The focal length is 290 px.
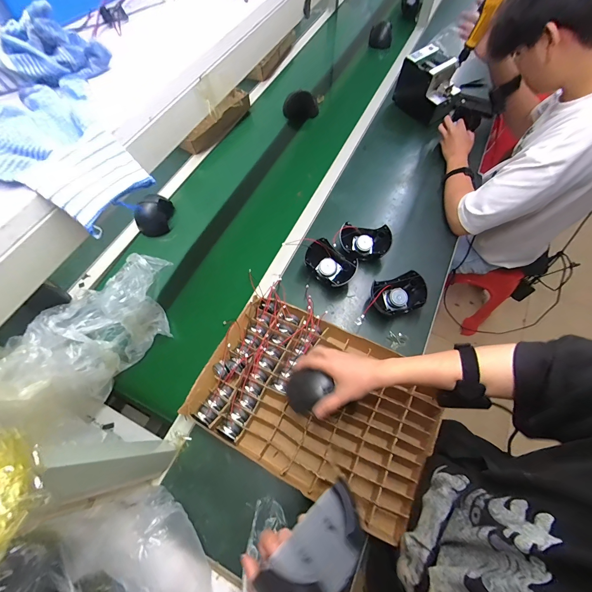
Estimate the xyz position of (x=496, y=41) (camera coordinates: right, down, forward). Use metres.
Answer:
(0.544, -0.690, 0.777)

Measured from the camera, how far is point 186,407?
0.590 metres

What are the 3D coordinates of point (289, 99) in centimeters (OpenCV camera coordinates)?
(-2.3, -73.6, 107.6)

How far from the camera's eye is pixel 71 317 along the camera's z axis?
0.705 meters

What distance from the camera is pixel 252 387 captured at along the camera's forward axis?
0.610 metres

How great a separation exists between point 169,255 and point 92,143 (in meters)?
0.640

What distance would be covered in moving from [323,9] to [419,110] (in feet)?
2.807

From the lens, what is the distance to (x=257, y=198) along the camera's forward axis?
0.923m

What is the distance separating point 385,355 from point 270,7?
0.625 metres

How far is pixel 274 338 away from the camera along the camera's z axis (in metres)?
0.648

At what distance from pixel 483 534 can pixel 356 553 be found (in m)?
0.122

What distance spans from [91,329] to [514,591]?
32.99 inches

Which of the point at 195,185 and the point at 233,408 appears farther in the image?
the point at 195,185

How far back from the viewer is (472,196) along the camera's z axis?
28.61 inches

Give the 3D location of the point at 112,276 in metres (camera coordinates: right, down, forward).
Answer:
(-0.502, -0.055, 0.783)

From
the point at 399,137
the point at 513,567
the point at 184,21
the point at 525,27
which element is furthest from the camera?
the point at 399,137

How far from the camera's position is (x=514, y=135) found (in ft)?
3.362

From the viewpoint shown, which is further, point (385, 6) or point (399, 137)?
point (385, 6)

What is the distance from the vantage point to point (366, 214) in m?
0.885

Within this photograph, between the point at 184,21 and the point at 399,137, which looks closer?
the point at 184,21

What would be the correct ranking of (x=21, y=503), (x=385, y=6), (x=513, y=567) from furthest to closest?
(x=385, y=6) > (x=513, y=567) > (x=21, y=503)

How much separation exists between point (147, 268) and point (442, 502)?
809mm

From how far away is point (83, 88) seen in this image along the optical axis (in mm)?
273
